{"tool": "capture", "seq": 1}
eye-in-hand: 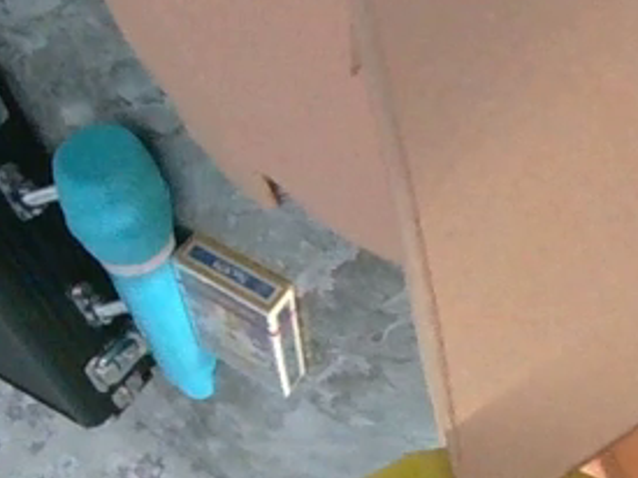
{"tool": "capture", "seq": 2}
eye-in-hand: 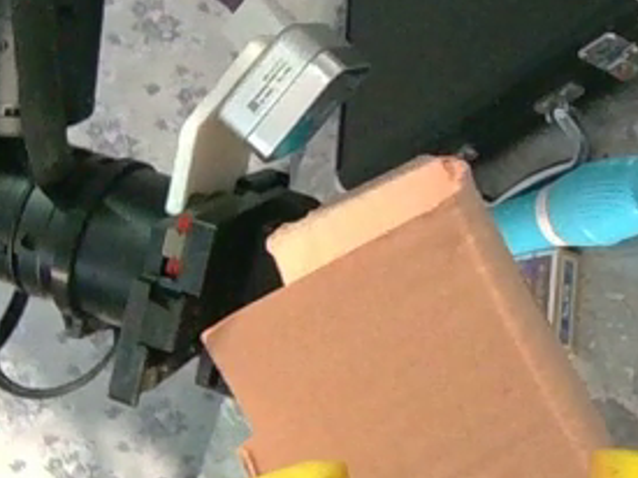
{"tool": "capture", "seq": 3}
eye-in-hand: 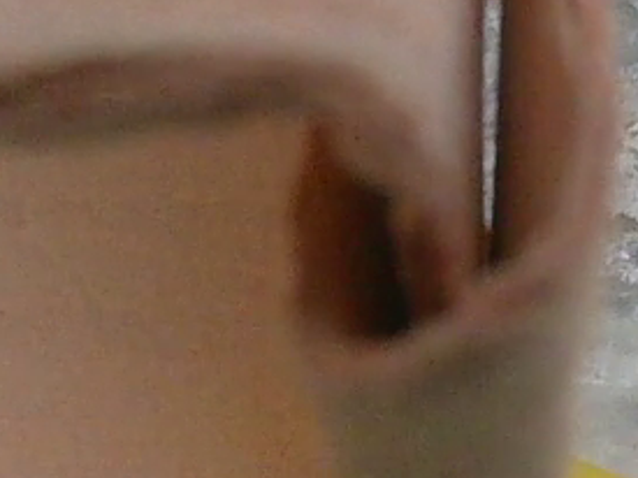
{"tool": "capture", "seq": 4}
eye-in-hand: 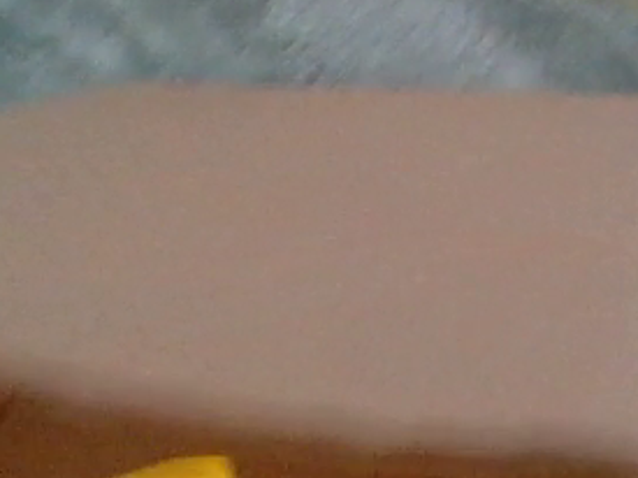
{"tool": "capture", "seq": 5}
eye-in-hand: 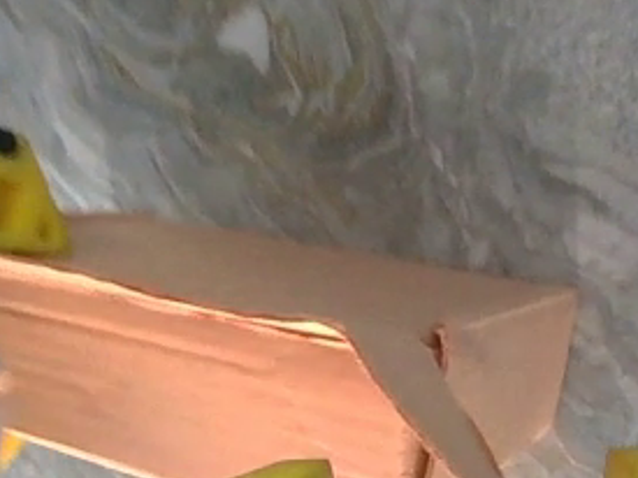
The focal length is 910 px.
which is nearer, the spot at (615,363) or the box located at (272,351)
the box located at (272,351)
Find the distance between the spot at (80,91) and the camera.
about 333 mm
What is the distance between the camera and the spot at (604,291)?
about 249 mm
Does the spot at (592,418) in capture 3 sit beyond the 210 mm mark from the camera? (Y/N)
N
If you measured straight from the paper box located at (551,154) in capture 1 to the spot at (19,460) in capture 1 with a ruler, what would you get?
about 826 mm
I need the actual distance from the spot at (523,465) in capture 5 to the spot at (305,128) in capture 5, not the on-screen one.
about 122 mm
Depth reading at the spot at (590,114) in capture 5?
about 246 mm
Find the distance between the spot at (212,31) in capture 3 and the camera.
about 65 mm
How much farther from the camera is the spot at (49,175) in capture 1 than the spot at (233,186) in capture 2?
167 mm
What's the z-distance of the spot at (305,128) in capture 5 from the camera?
about 291 mm
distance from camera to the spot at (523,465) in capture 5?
about 264 mm
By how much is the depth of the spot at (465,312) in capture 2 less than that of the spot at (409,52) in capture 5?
142 mm
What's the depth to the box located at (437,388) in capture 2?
about 130 mm
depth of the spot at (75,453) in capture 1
about 848 mm
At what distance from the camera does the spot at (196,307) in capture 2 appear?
about 299 mm
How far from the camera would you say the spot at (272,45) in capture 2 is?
about 290 mm
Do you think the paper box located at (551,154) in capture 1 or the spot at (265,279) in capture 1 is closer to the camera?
the paper box located at (551,154) in capture 1
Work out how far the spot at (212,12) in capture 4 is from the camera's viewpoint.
about 229 mm
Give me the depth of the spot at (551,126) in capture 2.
about 555 mm
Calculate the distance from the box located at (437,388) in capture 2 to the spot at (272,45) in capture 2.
about 183 mm
